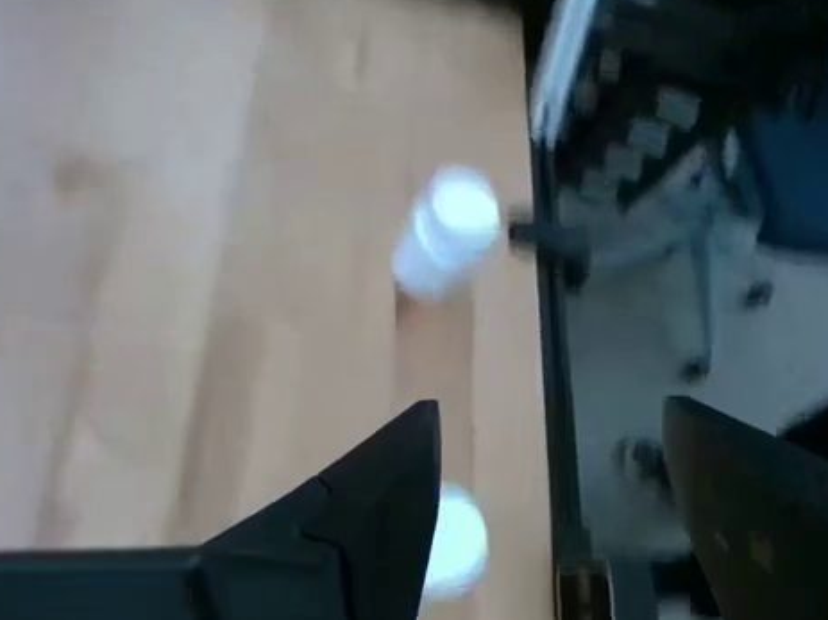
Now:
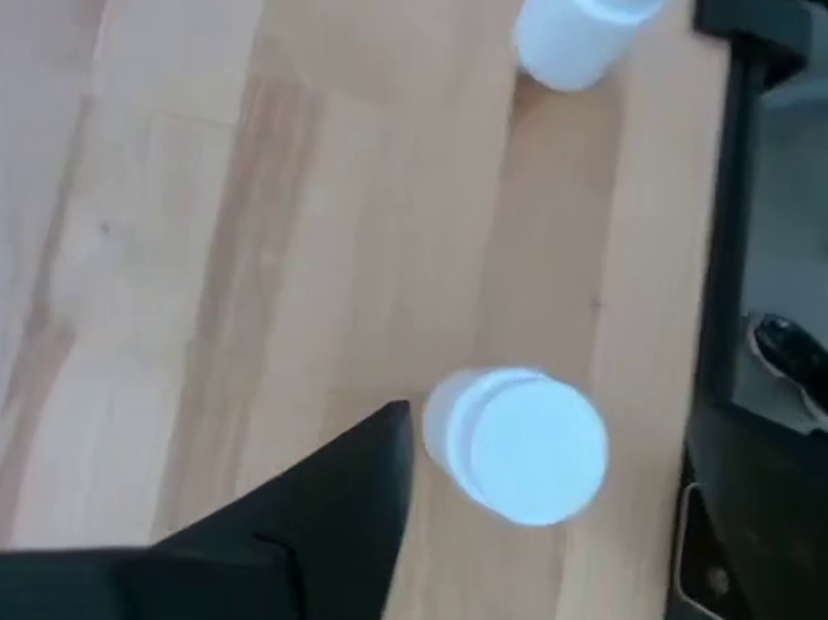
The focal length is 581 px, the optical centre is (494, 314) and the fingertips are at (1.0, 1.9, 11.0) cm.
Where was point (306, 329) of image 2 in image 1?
[262, 492]
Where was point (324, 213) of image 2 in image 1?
[269, 405]
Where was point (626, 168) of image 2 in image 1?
[479, 347]
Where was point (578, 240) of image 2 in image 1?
[452, 397]
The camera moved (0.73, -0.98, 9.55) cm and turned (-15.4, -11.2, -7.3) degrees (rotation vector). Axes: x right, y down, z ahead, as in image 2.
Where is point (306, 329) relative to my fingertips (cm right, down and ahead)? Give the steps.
Same point in image 1: (262, 492)
Lens distortion: small
Corrected for the turn = (262, 492) rotated by (15.4, 11.2, 7.3) degrees = (383, 304)
Disparity in x = 383 - 306 = 77 px
Pixels from centre = 383 - 494 = -111 px
Depth = (focal length · move right - pixels from centre · move ahead) / disparity = (581 · 0.73 - (-111) · 9.55) / 77 = (424.13 - (-1060.05)) / 77 = 1484.18 / 77 = 19.3 cm
Right of the camera = (x - centre x) · depth / focal length = (306 - 494) · 19.3 / 581 = -6.2 cm
Down from the camera = (y - centre y) · depth / focal length = (329 - 314) · 19.3 / 581 = 0.5 cm
From the fingertips = (right, down, depth) - fingertips = (-6.2, 0.5, 19.3) - (1.0, 1.9, 11.0) = (-7.2, -1.4, 8.3) cm
Between the fingers? no
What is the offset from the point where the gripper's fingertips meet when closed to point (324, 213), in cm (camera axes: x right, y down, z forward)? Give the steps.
Same point in image 1: (269, 405)
Lens distortion: small
Corrected for the turn = (269, 405) rotated by (15.4, 11.2, 7.3) degrees = (393, 226)
Disparity in x = 393 - 324 = 69 px
Pixels from centre = 393 - 494 = -101 px
Depth = (focal length · move right - pixels from centre · move ahead) / disparity = (581 · 0.73 - (-101) · 9.55) / 69 = (424.13 - (-964.55)) / 69 = 1388.68 / 69 = 20.1 cm
Right of the camera = (x - centre x) · depth / focal length = (324 - 494) · 20.1 / 581 = -5.9 cm
Down from the camera = (y - centre y) · depth / focal length = (213 - 314) · 20.1 / 581 = -3.5 cm
From the fingertips = (right, down, depth) - fingertips = (-5.9, -3.5, 20.1) - (1.0, 1.9, 11.0) = (-6.9, -5.4, 9.1) cm
Between the fingers? no
